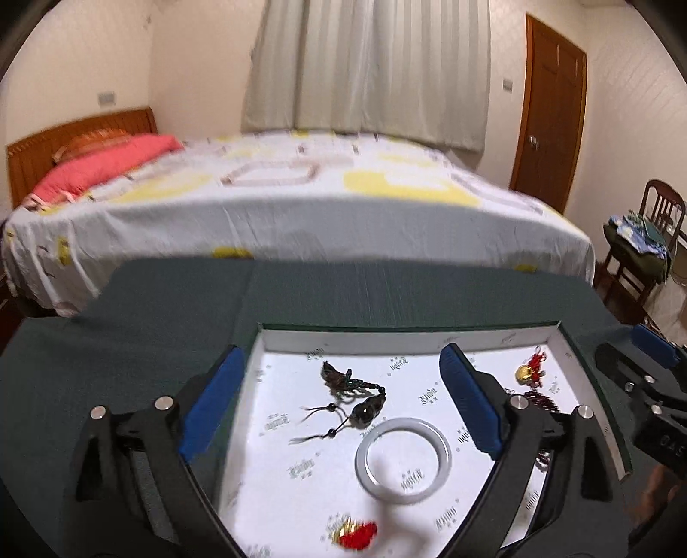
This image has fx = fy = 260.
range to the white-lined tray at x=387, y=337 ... 225 mm
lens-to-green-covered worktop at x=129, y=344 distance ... 215 mm
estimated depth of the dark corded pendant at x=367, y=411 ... 179 mm
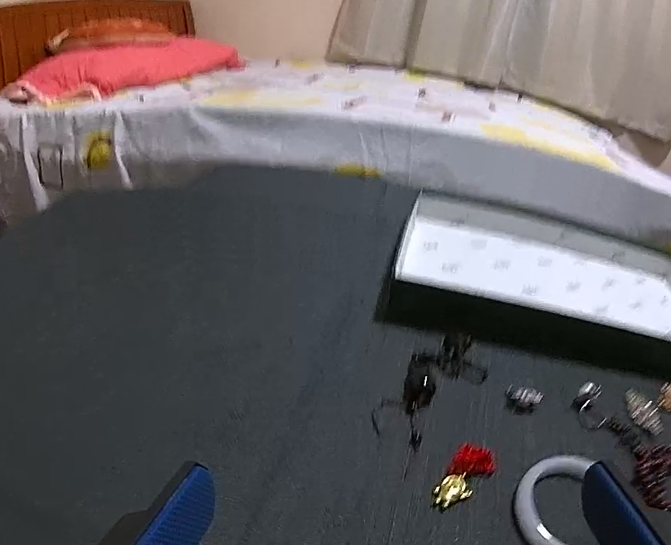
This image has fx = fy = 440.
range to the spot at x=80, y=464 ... 195 mm
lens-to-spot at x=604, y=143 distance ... 1093 mm
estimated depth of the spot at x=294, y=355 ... 283 mm
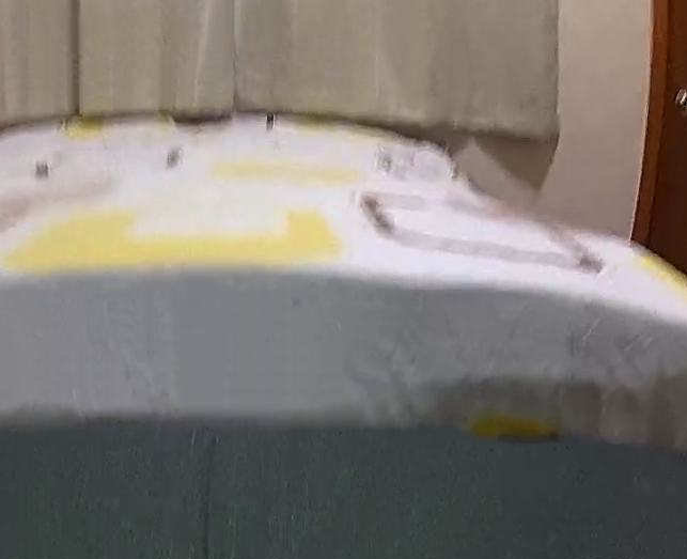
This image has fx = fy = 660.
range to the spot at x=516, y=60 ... 1773 mm
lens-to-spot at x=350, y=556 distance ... 297 mm
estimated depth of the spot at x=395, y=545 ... 308 mm
